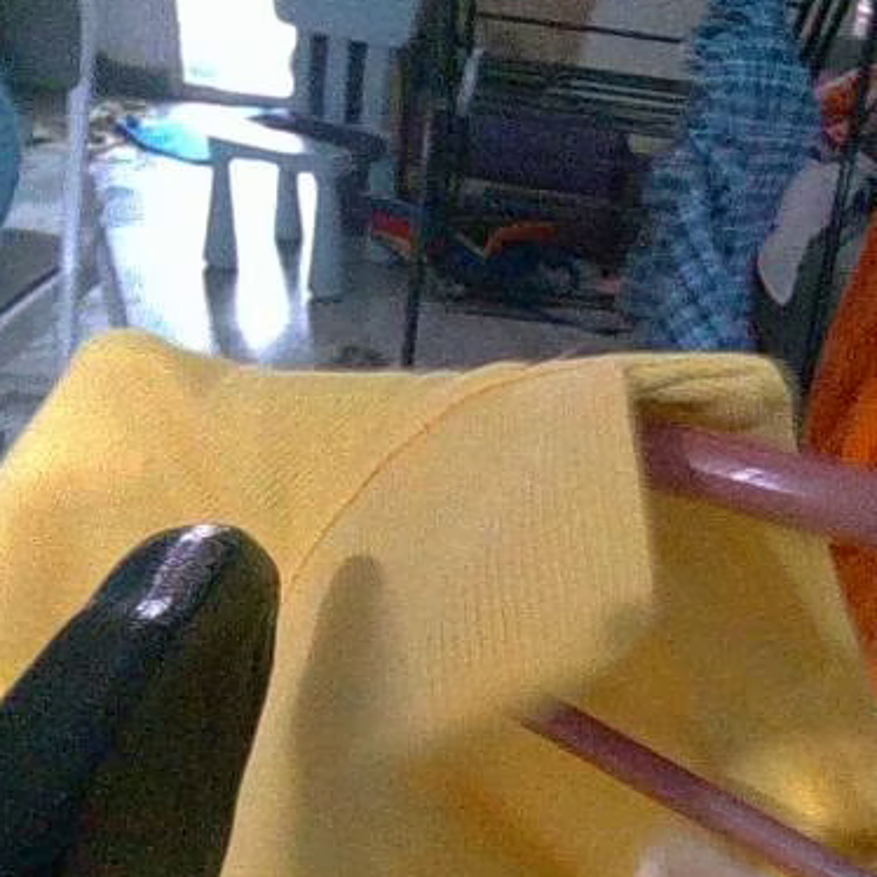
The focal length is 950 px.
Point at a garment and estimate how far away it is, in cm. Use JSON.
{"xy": [716, 186], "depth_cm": 69.9}
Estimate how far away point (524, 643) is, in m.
0.088
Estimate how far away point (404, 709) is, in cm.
9.7
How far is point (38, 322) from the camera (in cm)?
92.4
